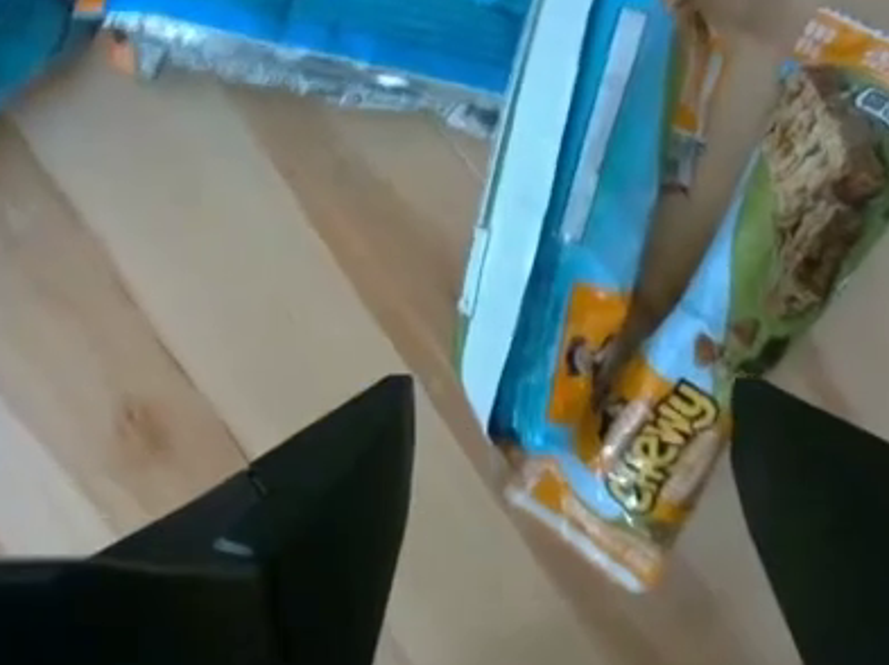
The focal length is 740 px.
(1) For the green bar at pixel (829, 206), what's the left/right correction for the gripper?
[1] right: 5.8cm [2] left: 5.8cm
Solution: [1]
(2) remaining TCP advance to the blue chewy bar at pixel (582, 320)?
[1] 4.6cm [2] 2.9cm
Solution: [1]
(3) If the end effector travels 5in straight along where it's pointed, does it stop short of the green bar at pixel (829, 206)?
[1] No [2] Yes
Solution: [1]
